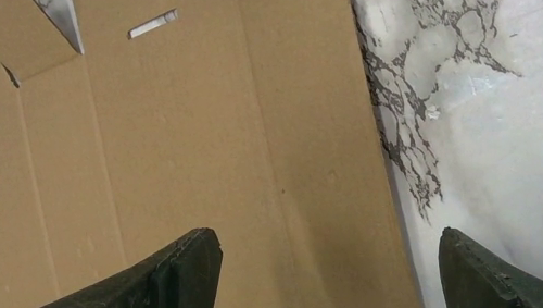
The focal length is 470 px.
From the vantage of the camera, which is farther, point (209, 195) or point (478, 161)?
point (209, 195)

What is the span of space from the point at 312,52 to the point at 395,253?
83 millimetres

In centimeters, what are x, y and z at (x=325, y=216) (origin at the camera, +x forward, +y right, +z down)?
(18.4, 2.2, 2.4)

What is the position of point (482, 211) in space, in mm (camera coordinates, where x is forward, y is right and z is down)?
(153, 73, 20)

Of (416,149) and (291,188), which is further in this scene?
(291,188)

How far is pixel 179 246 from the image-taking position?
0.129 metres

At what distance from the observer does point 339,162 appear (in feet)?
0.591

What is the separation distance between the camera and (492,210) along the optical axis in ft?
0.497

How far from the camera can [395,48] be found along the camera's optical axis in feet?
0.550

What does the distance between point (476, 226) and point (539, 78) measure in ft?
0.176

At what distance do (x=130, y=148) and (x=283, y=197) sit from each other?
0.276ft

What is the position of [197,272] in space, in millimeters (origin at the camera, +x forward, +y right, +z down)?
(130, -19, 32)

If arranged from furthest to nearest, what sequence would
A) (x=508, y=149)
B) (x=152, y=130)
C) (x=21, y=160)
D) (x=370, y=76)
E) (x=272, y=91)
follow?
(x=21, y=160) > (x=152, y=130) > (x=272, y=91) > (x=370, y=76) > (x=508, y=149)

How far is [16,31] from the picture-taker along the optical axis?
0.821ft

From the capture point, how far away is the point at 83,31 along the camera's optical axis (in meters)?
0.248

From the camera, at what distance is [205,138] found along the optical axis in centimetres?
21.2

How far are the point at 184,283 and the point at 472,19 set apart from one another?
12.3cm

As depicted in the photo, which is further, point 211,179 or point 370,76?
point 211,179

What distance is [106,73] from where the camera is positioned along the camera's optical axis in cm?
24.1

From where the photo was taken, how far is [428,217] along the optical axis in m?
0.163

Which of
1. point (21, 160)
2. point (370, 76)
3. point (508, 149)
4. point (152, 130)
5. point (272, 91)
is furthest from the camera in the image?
point (21, 160)

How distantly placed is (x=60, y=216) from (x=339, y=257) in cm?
15.7

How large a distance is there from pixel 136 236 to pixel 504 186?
16.8 cm
